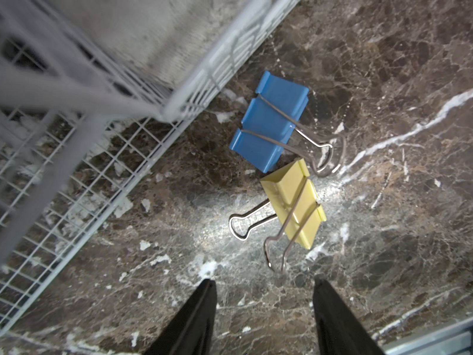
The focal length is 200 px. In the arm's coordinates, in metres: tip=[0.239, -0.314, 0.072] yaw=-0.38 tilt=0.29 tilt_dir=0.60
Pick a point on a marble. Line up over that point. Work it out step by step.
Marble: at (433, 230)
Spot straight below the gripper: (252, 228)
Offset right in the image ≈ 0.162 m
Offset up in the image ≈ -0.014 m
Image right, in the arm's axes = (cos(yaw), sin(yaw)) = (cos(-0.38), sin(-0.38)) = (0.929, -0.371)
Image up, in the arm's axes = (-sin(yaw), cos(yaw)) = (0.371, 0.929)
Move = offset right * image right + offset up * image up = 0.162 * (0.929, -0.371) + (-0.014) * (0.371, 0.929) = (0.145, -0.073) m
Goal = tip + move = (0.239, -0.314) + (0.145, -0.073) = (0.384, -0.387) m
Length of the move = sqrt(0.145^2 + (-0.073)^2) = 0.162 m
Lined up before the move (within 0.02 m)? 0.162 >= 0.02, so no
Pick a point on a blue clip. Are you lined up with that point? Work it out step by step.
Blue clip: at (270, 123)
Spot straight below the gripper: (252, 228)
Offset right in the image ≈ 0.011 m
Offset up in the image ≈ 0.072 m
Image right, in the arm's axes = (cos(yaw), sin(yaw)) = (cos(-0.38), sin(-0.38)) = (0.929, -0.371)
Image up, in the arm's axes = (-sin(yaw), cos(yaw)) = (0.371, 0.929)
Move = offset right * image right + offset up * image up = 0.011 * (0.929, -0.371) + 0.072 * (0.371, 0.929) = (0.037, 0.063) m
Goal = tip + move = (0.239, -0.314) + (0.037, 0.063) = (0.276, -0.251) m
Length of the move = sqrt(0.037^2 + 0.063^2) = 0.073 m
Lined up (within 0.02 m)? 0.073 >= 0.02, so no
